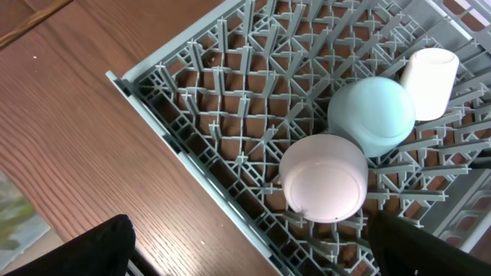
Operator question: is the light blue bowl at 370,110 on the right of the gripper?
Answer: yes
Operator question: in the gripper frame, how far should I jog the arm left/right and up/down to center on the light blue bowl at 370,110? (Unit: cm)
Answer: right by 16.4 cm; down by 4.0 cm
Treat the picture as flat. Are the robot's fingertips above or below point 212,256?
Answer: above
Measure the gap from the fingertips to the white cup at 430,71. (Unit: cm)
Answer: approximately 37.1 cm
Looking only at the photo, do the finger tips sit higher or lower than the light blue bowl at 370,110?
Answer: lower
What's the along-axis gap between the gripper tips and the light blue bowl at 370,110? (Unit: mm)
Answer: approximately 243 mm
